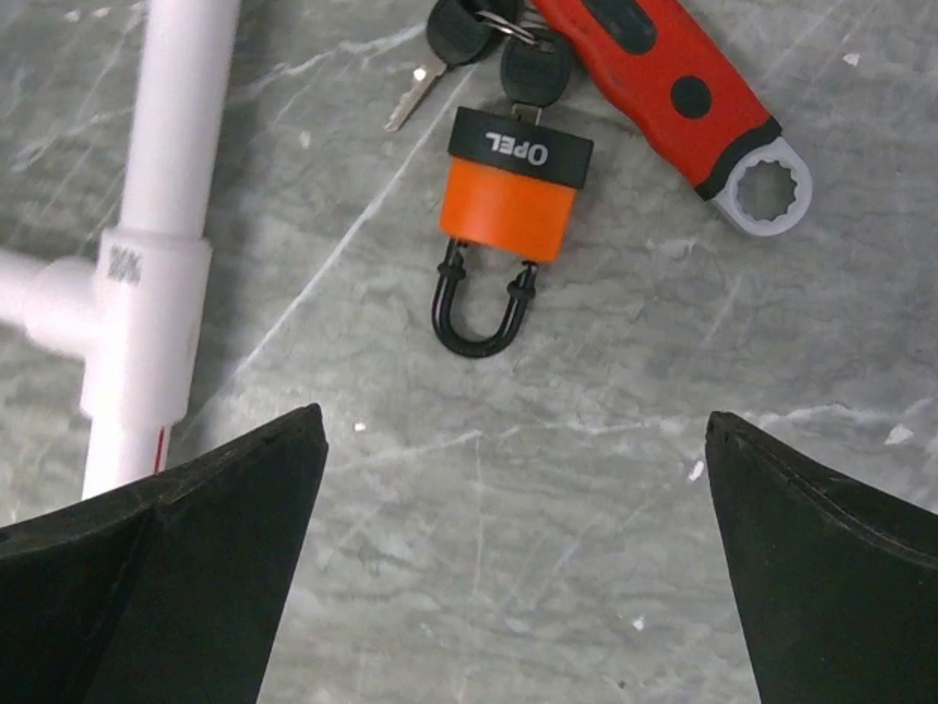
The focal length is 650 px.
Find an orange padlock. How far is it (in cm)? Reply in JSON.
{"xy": [518, 167], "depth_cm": 20.7}
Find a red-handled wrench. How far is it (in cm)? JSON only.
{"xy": [664, 74], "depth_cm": 20.8}
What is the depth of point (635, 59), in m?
0.208
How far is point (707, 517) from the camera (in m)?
0.249
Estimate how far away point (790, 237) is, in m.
0.229
